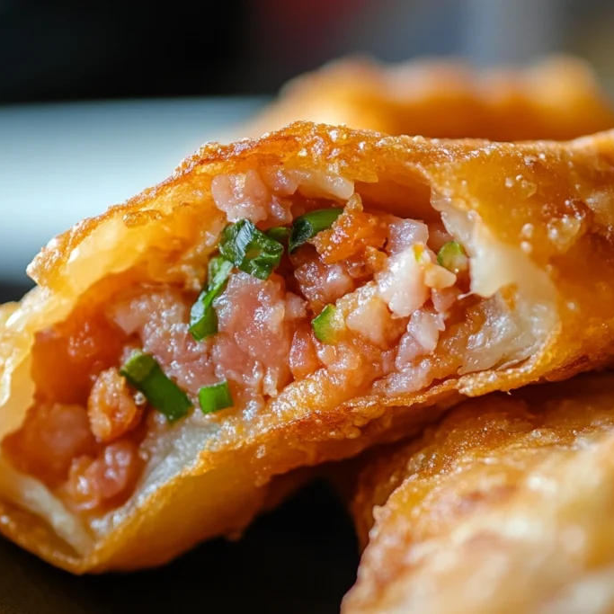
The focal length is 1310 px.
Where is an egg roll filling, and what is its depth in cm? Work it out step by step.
Location: (256, 333)
Edges: (3, 447), (467, 259)
Apparent span = √((467 - 3)² + (447 - 259)²) = 501 px
Physical span ≈ 5.1 cm
Distance = focal length · physical span / apparent span = 1310 · 5.1 / 501 = 13.3 cm
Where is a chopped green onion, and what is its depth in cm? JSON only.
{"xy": [207, 299], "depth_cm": 13.5}
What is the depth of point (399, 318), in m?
0.129
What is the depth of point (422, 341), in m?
0.127
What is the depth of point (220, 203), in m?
0.131
